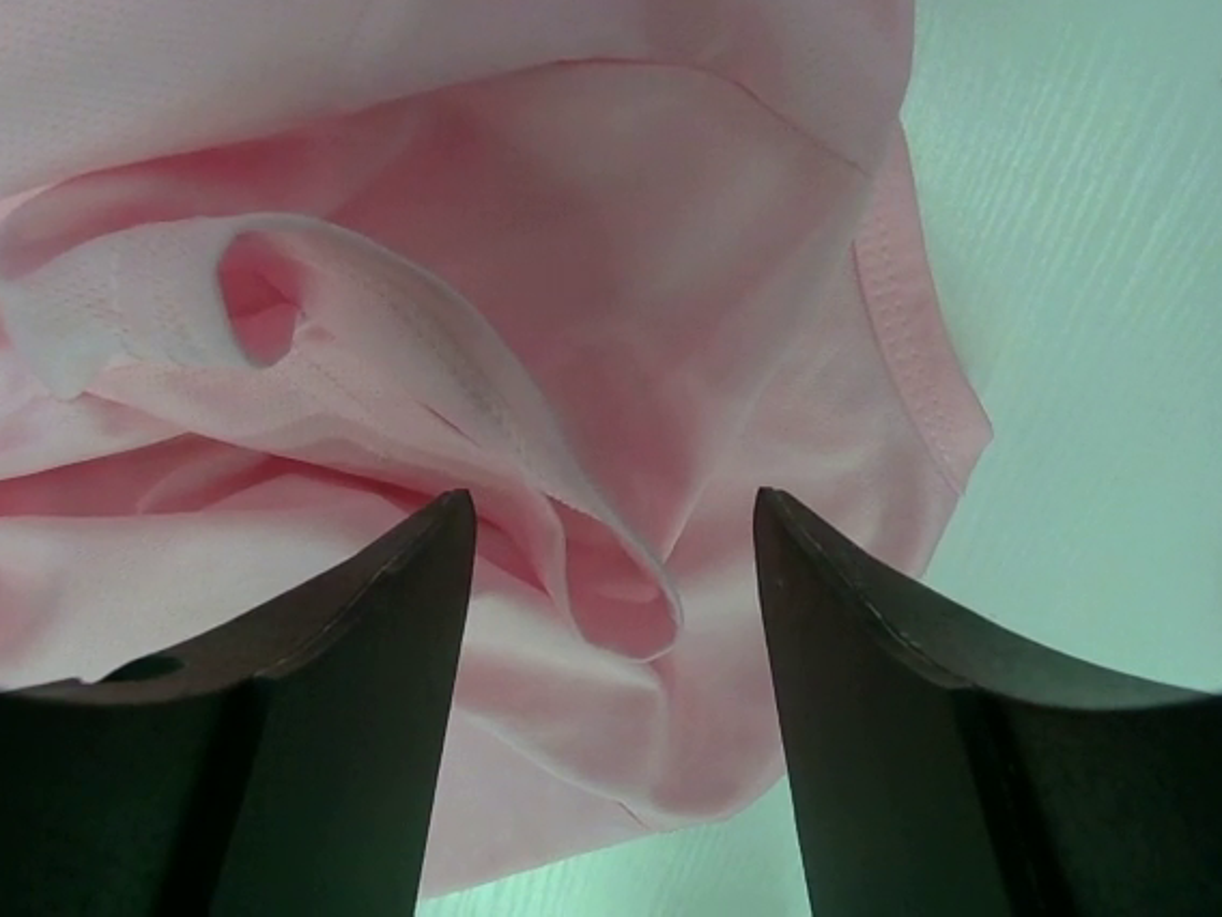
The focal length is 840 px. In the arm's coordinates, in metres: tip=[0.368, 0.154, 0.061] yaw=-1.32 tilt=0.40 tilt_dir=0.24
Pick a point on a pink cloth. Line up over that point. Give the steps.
Pink cloth: at (349, 201)
Going straight down, the gripper lands at: (611, 430)
Offset right in the image ≈ -0.045 m
Offset up in the image ≈ 0.050 m
Image right, in the arm's axes = (cos(yaw), sin(yaw)) = (cos(-1.32), sin(-1.32)) = (0.248, -0.969)
Image up, in the arm's axes = (-sin(yaw), cos(yaw)) = (0.969, 0.248)
Move = offset right × image right + offset up × image up = -0.045 × (0.248, -0.969) + 0.050 × (0.969, 0.248) = (0.037, 0.056) m
Target = tip + move = (0.368, 0.154) + (0.037, 0.056) = (0.405, 0.210) m
Distance to move = √(0.037² + 0.056²) = 0.067 m
Lined up to begin with (within 0.02 m)? 0.067 ≥ 0.02, so no
